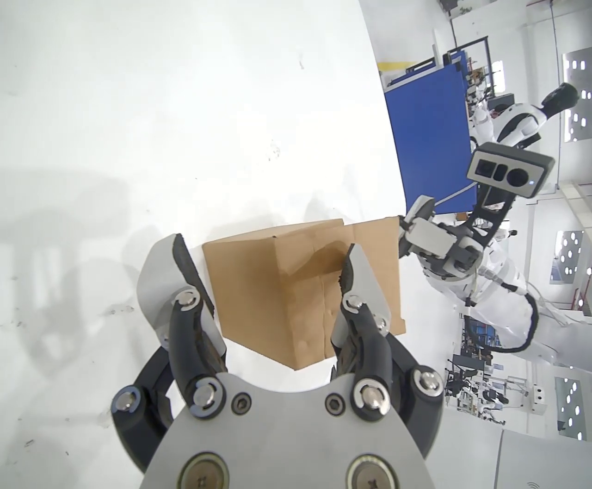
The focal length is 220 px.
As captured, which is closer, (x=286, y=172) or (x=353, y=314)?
(x=353, y=314)

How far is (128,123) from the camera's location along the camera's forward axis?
0.450 ft

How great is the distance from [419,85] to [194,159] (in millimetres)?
1073

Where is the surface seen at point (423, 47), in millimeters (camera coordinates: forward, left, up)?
(3476, -2305, 3460)

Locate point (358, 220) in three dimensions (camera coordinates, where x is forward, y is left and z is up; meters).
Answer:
(0.371, -0.118, 0.050)

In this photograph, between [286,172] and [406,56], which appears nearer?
[286,172]

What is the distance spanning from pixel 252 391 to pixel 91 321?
12.1 cm

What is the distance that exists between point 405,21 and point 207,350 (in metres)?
5.058

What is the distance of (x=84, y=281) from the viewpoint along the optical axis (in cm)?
12.0

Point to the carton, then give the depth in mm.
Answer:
[276, 296], 123 mm

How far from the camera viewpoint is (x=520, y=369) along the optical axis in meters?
5.139

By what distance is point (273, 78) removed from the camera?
23.3 centimetres

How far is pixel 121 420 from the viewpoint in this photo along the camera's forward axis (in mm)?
62

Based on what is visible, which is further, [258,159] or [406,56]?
[406,56]

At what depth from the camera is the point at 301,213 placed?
0.864 feet

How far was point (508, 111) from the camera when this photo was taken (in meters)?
1.671

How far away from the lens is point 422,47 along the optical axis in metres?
3.462

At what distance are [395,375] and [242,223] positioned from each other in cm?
16.3
